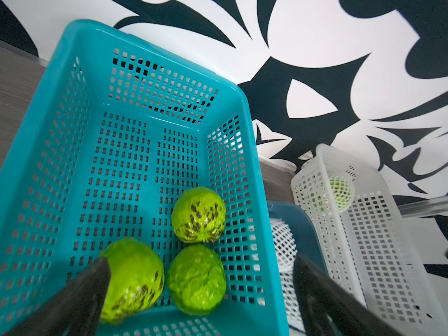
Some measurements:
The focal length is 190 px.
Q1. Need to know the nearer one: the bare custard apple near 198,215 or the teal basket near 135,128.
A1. The bare custard apple

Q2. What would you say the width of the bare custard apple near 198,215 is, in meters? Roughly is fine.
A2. 0.07 m

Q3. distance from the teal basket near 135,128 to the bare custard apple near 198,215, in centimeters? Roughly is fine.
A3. 18 cm

